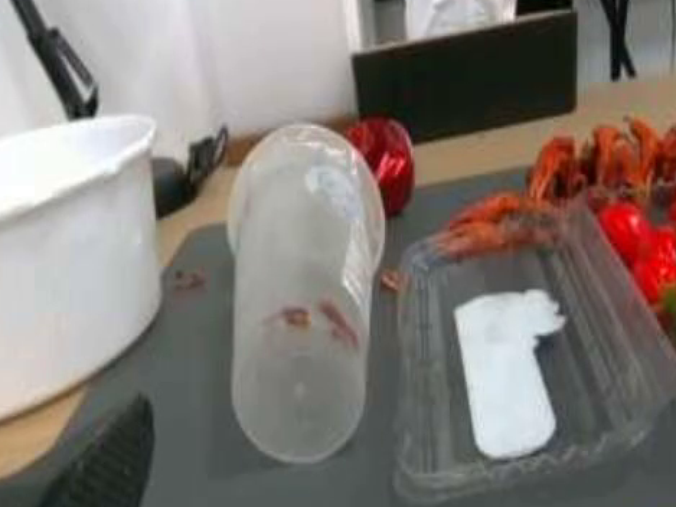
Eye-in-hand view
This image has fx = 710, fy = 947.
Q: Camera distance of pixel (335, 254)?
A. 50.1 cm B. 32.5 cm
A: B.
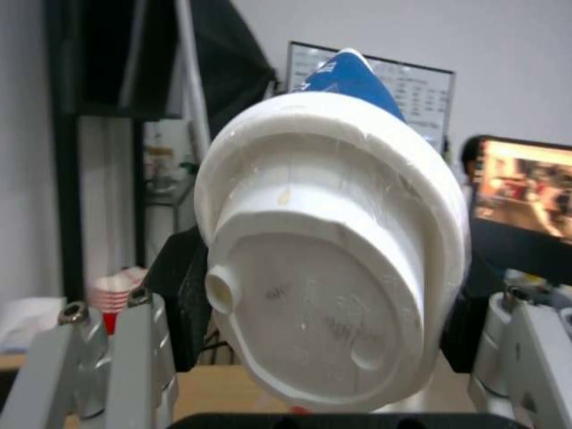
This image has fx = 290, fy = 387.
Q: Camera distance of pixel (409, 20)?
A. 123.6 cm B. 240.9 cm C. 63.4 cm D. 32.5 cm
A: B.
